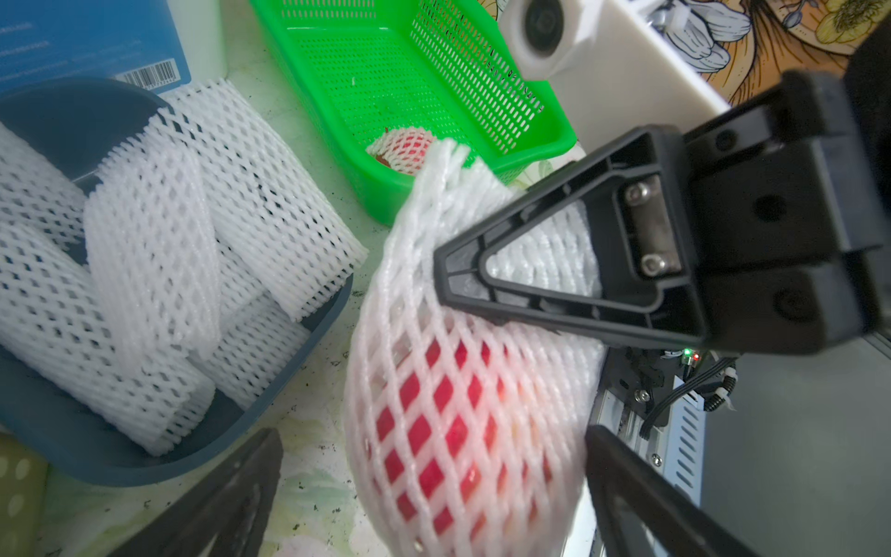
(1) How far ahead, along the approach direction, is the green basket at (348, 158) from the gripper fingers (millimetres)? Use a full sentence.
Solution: In the pointing direction, the distance still to close between the jaws and the green basket at (348, 158) is 163 mm.
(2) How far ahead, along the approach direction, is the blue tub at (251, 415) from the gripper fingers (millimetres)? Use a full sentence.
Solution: In the pointing direction, the distance still to close between the jaws and the blue tub at (251, 415) is 46 mm.
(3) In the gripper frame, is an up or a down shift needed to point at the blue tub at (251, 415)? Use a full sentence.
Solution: For pointing at the blue tub at (251, 415), the required vertical shift in the end effector's frame is down.
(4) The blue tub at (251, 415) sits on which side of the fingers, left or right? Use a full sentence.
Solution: Horizontally, the blue tub at (251, 415) is offset from the gripper to the left.
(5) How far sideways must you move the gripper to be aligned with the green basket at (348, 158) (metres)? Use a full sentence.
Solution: The lateral move that lines the hand up with the green basket at (348, 158) is 0.06 m to the left.
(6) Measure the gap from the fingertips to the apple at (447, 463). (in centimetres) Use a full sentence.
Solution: The apple at (447, 463) sits 3 cm from the gripper's fingertips.
